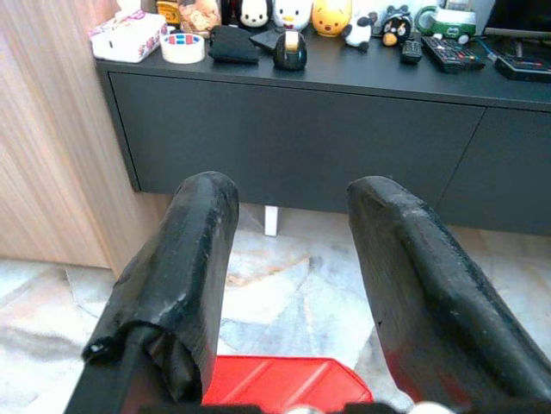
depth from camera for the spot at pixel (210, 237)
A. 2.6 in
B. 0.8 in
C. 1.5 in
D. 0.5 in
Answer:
A
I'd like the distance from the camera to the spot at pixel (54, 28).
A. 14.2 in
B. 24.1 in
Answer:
B
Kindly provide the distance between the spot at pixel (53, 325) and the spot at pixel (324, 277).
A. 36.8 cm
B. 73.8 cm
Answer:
B
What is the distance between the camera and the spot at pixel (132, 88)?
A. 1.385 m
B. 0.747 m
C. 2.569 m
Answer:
B
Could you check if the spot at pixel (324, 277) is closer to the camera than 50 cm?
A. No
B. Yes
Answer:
A
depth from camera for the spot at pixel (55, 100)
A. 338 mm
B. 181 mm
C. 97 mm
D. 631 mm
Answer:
D
